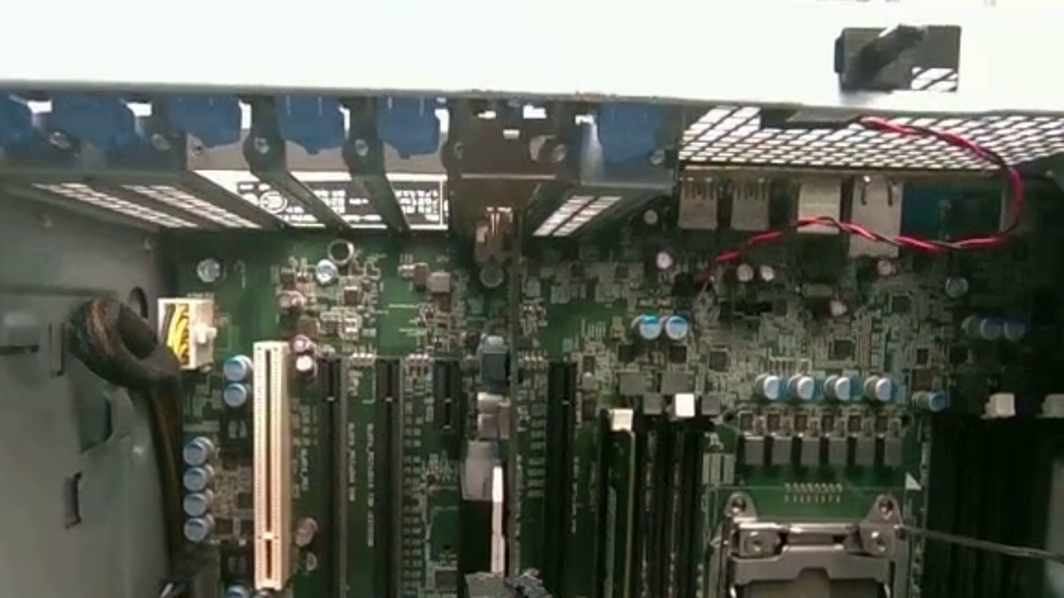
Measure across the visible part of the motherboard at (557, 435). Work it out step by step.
Actual span ≈ 27.4 cm
Edge pixels: (184, 408), (928, 462)
Span in the image = √((928 - 184)² + (462 - 408)²) = 746 px
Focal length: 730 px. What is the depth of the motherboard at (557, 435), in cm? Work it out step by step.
Distance = focal length × actual span / span in the image = 730 × 27.4 / 746 = 26.8 cm
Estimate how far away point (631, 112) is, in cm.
13.4
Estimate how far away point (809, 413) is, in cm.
26.6
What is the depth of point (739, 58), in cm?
10.9
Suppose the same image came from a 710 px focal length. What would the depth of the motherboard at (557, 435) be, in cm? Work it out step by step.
Distance = focal length × actual span / span in the image = 710 × 27.4 / 746 = 26.1 cm
